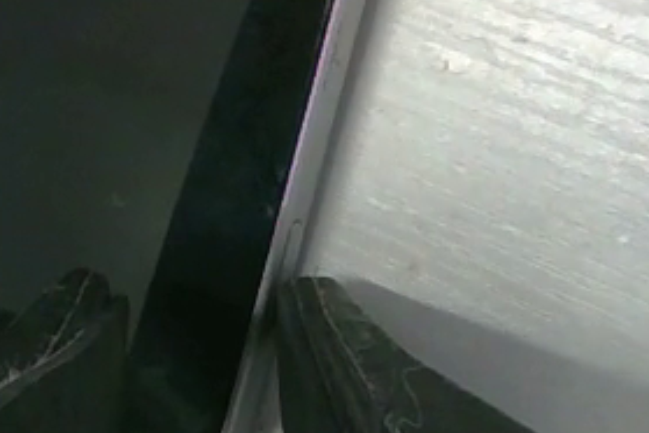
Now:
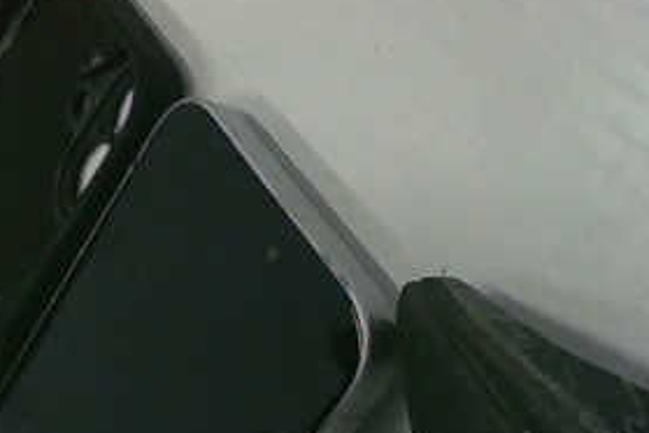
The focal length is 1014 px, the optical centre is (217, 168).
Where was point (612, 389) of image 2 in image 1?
on the gripper
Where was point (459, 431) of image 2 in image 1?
on the gripper
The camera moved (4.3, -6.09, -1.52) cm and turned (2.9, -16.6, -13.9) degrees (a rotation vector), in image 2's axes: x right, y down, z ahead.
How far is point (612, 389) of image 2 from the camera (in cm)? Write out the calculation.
Same point in image 1: it moves with the camera, so can't triangulate
Estimated depth ≈ 9.8 cm
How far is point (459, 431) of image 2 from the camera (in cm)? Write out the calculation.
Same point in image 1: it moves with the camera, so can't triangulate
Estimated depth ≈ 11.9 cm
